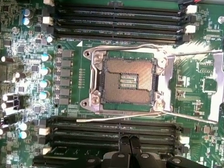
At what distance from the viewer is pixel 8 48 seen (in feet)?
0.686

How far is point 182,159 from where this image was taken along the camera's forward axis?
0.327ft

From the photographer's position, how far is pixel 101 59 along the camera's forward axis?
0.655 ft

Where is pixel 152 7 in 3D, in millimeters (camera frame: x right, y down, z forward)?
(44, -83, 201)

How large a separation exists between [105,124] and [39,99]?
0.079m

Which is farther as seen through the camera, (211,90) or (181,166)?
(211,90)

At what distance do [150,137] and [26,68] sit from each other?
15.9 centimetres

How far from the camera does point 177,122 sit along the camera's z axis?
204mm

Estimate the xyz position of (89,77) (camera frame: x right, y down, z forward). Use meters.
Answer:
(-0.025, -0.007, 0.206)

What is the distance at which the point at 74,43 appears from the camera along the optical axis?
0.676 ft

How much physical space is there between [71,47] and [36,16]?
0.052 metres

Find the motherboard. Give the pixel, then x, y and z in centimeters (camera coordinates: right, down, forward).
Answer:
[209, 86], at (11.0, 0.3, 20.2)

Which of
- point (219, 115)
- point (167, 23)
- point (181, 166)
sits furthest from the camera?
point (167, 23)

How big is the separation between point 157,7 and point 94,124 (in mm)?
147

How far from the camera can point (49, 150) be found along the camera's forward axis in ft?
0.625

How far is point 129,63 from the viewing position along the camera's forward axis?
20.3 cm

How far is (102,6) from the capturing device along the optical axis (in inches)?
7.94

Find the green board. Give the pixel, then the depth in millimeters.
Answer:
(201, 83), 203 millimeters

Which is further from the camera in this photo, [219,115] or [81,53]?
[81,53]
